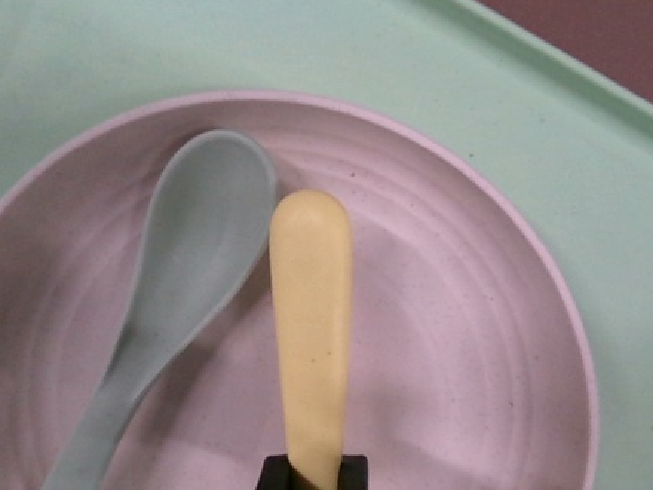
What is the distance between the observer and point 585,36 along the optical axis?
0.592 feet

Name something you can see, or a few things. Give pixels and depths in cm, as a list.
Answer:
- grey-green spoon [171, 321]: 17.7 cm
- plate [469, 366]: 18.3 cm
- pale-yellow fork [309, 321]: 14.2 cm

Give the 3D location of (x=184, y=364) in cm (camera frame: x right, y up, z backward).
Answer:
(-4.6, -3.9, -18.7)

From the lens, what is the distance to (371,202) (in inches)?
7.20

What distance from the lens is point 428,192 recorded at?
0.180 meters

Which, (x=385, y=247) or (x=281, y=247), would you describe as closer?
(x=281, y=247)

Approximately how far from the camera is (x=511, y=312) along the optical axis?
182mm

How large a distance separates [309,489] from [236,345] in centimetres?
5.6

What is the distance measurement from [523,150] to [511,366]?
0.069 m

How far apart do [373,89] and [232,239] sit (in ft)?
0.211

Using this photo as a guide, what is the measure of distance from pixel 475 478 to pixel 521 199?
0.094 m

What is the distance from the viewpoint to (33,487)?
0.186 m

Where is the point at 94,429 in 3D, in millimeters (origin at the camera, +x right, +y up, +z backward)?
(-73, -58, -181)

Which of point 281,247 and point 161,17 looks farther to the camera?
point 161,17

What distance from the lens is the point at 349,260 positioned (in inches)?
5.56

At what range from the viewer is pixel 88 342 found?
0.185m

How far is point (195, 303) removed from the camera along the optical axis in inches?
6.92
